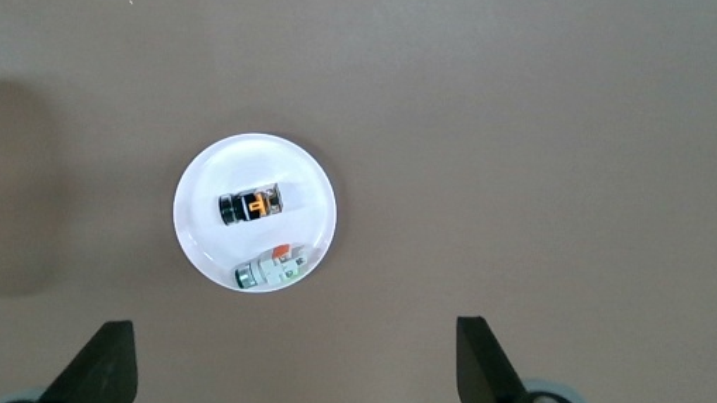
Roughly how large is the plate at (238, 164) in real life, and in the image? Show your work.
Real size ≈ 18.5 cm
Edge pixels: (173, 213), (335, 213)
Size in pixels = 335 - 173 = 162 px
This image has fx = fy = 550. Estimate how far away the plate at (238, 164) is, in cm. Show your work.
Distance = focal length * real size / size in pixels = 550 * 18.5 / 162 = 62.8 cm
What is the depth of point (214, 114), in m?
0.62
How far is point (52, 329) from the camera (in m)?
0.65
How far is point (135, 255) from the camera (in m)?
0.64
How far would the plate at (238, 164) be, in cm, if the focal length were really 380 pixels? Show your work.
Distance = focal length * real size / size in pixels = 380 * 18.5 / 162 = 43.4 cm
